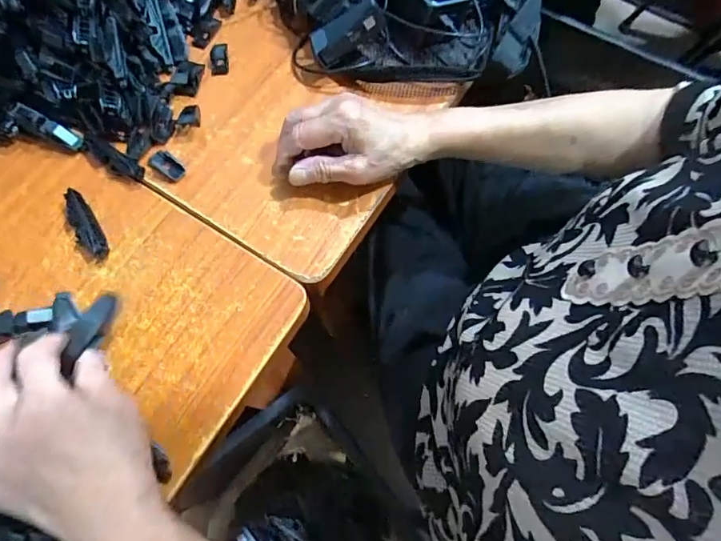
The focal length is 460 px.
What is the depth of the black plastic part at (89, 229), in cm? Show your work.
Edges: (67, 189), (103, 261)
Actual size: about 7.3 cm
Apparent size = sqrt((103 - 67)^2 + (261 - 189)^2) = 80 px
Distance from the camera = focal length * actual size / apparent size = 460 * 7.3 / 80 = 42.0 cm
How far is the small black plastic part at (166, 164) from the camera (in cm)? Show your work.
Edges: (151, 154), (182, 178)
Actual size: about 3.7 cm
Apparent size = sqrt((182 - 151)^2 + (178 - 154)^2) = 39 px
Distance from the camera = focal length * actual size / apparent size = 460 * 3.7 / 39 = 43.6 cm
